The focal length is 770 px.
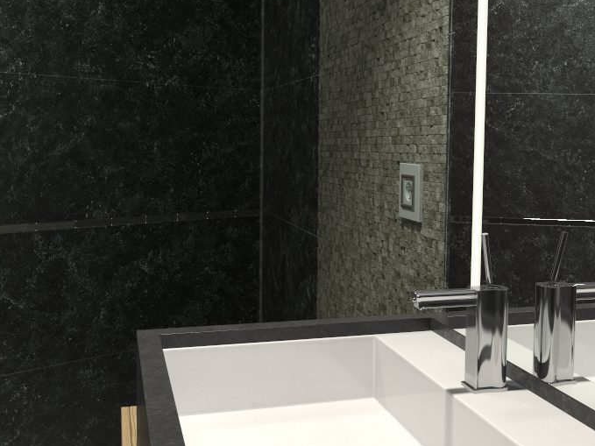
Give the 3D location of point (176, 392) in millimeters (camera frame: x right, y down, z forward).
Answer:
(-217, 306, 1435)

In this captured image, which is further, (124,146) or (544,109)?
(124,146)

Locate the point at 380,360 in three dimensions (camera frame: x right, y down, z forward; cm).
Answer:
(16, 27, 148)

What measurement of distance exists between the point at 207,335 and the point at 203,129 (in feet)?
6.71

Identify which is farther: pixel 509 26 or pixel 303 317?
pixel 303 317

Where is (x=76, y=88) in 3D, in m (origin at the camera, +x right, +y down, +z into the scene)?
(-0.84, -0.52, 3.00)

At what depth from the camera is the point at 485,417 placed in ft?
3.48

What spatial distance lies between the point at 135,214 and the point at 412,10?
70.9 inches

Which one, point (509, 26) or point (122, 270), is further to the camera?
point (122, 270)

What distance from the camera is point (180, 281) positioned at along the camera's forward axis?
3376 millimetres

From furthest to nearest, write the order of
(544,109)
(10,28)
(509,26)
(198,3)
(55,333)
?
(198,3) → (55,333) → (10,28) → (509,26) → (544,109)

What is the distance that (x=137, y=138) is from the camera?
3.18 meters

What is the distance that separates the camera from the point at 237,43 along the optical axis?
11.3ft

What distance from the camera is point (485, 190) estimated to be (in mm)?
1304

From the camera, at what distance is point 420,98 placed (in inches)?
66.8

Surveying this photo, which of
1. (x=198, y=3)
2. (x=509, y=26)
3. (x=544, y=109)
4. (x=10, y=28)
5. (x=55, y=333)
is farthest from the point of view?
(x=198, y=3)

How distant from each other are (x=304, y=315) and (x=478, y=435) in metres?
1.76

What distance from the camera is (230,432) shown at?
136 centimetres

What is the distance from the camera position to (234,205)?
3.52 metres

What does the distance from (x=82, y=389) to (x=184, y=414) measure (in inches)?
72.3

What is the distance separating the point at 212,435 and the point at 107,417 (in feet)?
6.61

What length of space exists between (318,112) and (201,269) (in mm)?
1145

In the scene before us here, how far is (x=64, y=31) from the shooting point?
2952 mm
